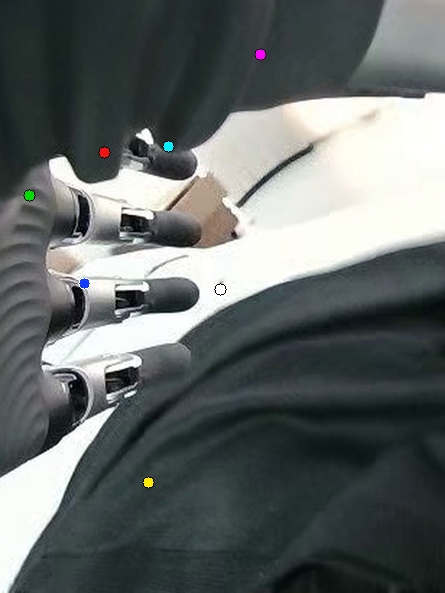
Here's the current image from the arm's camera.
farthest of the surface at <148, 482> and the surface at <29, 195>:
surface at <148, 482>
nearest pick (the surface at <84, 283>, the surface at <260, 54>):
surface at <260, 54>
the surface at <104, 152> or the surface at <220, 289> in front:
surface at <104, 152>
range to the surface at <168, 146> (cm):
8
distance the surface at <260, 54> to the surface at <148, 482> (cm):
33
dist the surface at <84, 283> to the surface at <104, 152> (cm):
9
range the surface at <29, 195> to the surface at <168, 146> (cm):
3
